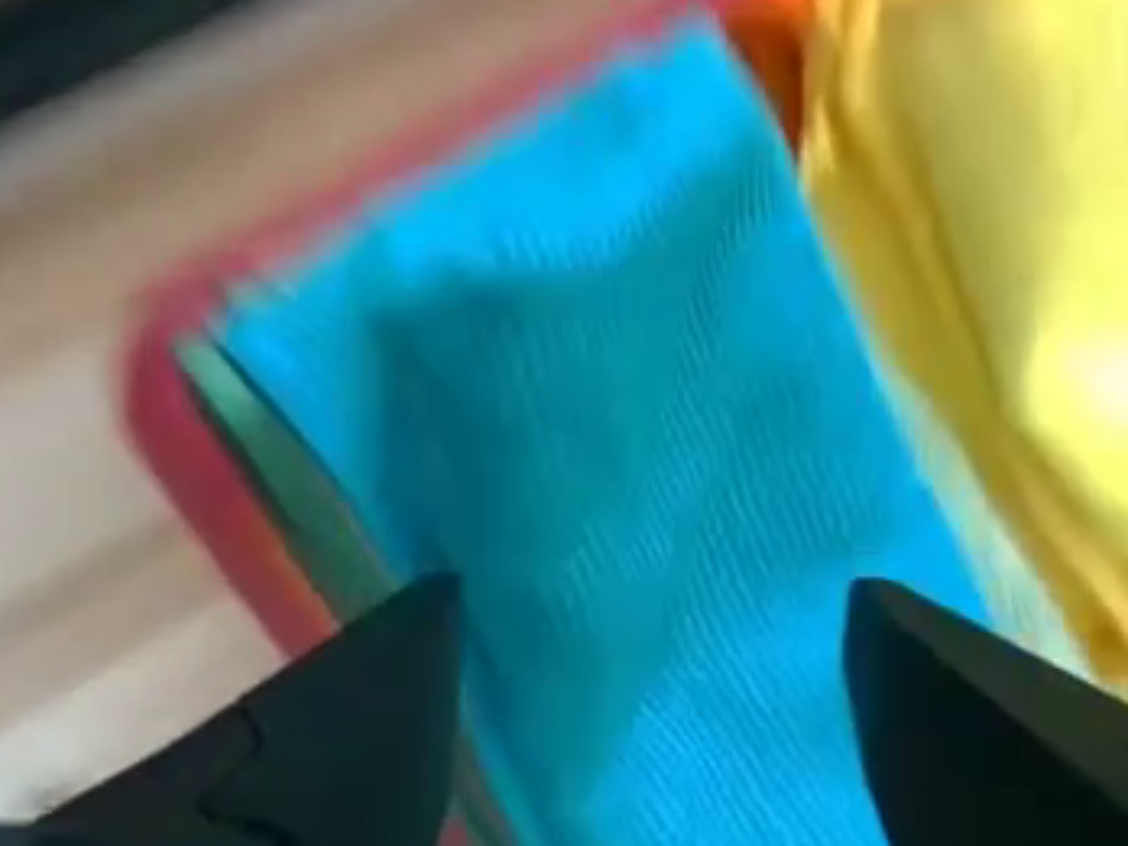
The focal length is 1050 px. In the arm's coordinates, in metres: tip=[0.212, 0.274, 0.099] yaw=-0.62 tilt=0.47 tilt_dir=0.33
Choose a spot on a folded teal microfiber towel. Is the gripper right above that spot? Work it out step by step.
Folded teal microfiber towel: at (572, 471)
Going straight down, the gripper lands at: (561, 586)
Offset right in the image ≈ 0.001 m
Offset up in the image ≈ 0.017 m
Image right, in the arm's axes = (cos(yaw), sin(yaw)) = (cos(-0.62), sin(-0.62)) = (0.814, -0.581)
Image up, in the arm's axes = (-sin(yaw), cos(yaw)) = (0.581, 0.814)
Move = offset right · image right + offset up · image up = 0.001 · (0.814, -0.581) + 0.017 · (0.581, 0.814) = (0.011, 0.013) m
Target = tip + move = (0.212, 0.274) + (0.011, 0.013) = (0.223, 0.287) m
Distance to move = √(0.011² + 0.013²) = 0.017 m
Lined up (within 0.02 m)? 0.017 < 0.02, so yes
